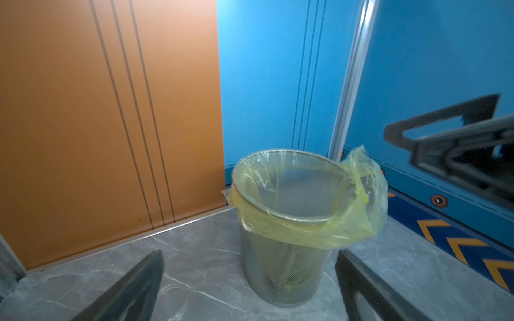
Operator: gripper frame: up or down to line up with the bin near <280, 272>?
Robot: Move the gripper down.
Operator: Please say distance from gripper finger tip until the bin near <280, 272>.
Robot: About 32.7cm straight-line.
